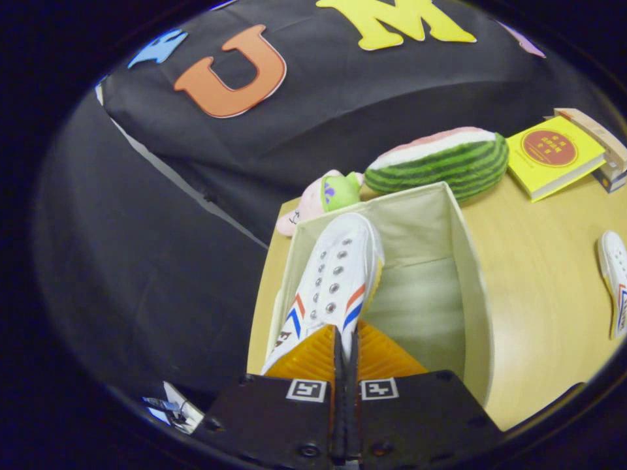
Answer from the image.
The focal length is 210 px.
The camera is separated from the watermelon plush @ [441, 163] by 27.0 cm.
Comparing point [484, 157] and point [334, 181], the smaller distance from the camera belongs to point [484, 157].
Relative to the camera, point [199, 332] sits at a depth of 61.1 cm.
